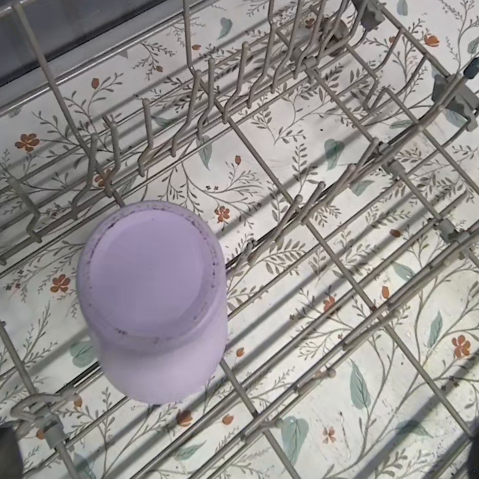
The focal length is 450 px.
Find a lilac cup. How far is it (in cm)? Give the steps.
Location: (152, 265)
Edge pixels: (142, 202), (166, 403)
Apparent span = sqrt((166 - 142)^2 + (403 - 202)^2) = 202 px
Actual span: about 9.0 cm
Distance = focal length * actual span / apparent span = 450 * 9.0 / 202 = 20.0 cm
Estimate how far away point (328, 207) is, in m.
0.399
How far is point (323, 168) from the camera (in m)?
0.411
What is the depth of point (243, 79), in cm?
43.9
